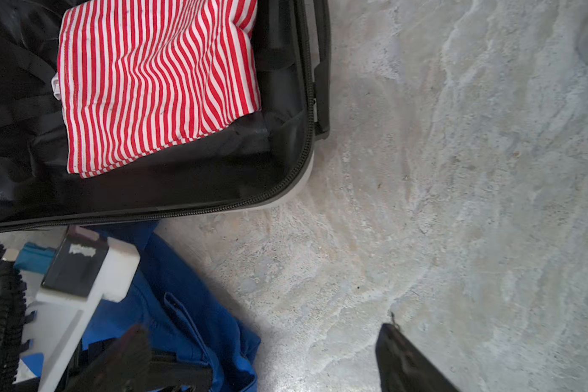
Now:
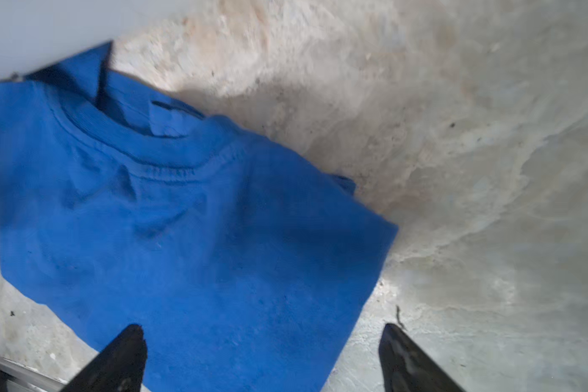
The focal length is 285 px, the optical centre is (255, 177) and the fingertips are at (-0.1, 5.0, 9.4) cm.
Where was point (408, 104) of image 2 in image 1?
[338, 274]
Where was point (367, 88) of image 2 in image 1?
[319, 263]
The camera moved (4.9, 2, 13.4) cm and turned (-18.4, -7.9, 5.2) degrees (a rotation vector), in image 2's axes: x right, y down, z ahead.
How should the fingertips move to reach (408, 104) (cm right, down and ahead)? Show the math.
In image 1: (338, 274)
Lens distortion: small, but non-square pixels can throw off triangulation
Depth: about 12.6 cm
Right of the camera = (x - centre x) * depth / focal length = (408 - 255) * 12.6 / 285 = 6.8 cm
Down from the camera = (y - centre y) * depth / focal length = (104 - 177) * 12.6 / 285 = -3.2 cm
From the fingertips = (right, down, depth) - fingertips = (6.8, -3.2, 12.6) - (-0.1, 5.0, 9.4) = (6.9, -8.2, 3.2) cm
If I closed now, would that point be between the fingertips? no
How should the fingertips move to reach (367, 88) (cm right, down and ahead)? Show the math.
In image 1: (319, 263)
Lens distortion: small, but non-square pixels can throw off triangulation
Depth: about 13.2 cm
Right of the camera: about 5.2 cm
Down from the camera: about -3.9 cm
From the fingertips = (right, down, depth) - fingertips = (5.2, -3.9, 13.2) - (-0.1, 5.0, 9.4) = (5.3, -8.9, 3.8) cm
If I closed now, would that point be between the fingertips? no
